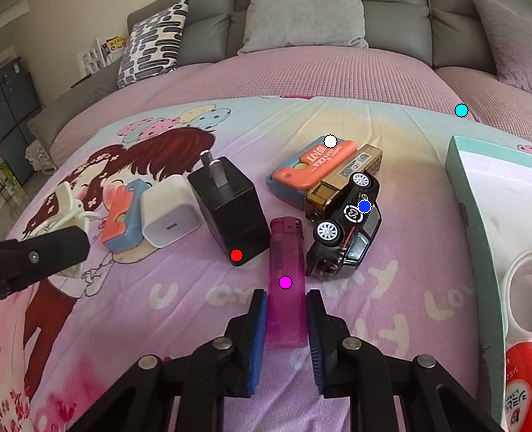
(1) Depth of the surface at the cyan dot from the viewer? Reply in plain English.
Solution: Around 28.7 centimetres.
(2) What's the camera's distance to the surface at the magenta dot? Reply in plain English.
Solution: It's 12.2 centimetres away.
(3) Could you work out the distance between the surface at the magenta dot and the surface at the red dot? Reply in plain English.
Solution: Approximately 3.5 centimetres.
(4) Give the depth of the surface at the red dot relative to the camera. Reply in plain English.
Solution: The surface at the red dot sits about 14.2 centimetres away.
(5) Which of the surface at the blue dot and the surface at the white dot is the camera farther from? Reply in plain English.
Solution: The surface at the white dot, by depth.
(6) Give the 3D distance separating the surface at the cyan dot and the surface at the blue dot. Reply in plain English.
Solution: The distance is about 36.0 centimetres.
